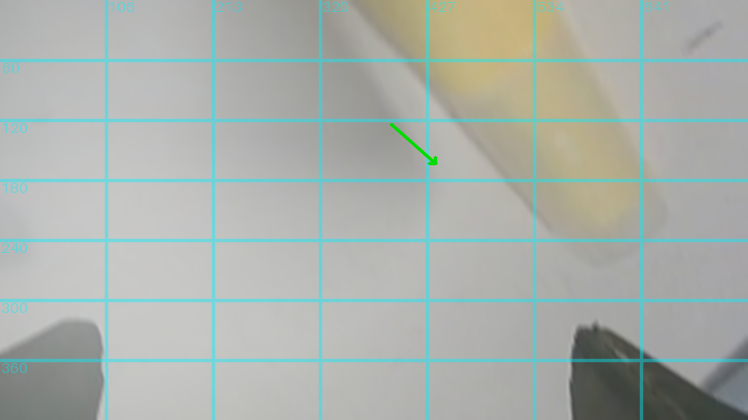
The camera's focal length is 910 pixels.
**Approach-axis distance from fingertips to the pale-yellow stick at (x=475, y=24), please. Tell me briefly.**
I'd say 3.1 cm.

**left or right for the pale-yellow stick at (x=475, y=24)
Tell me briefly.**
Right for the pale-yellow stick at (x=475, y=24).

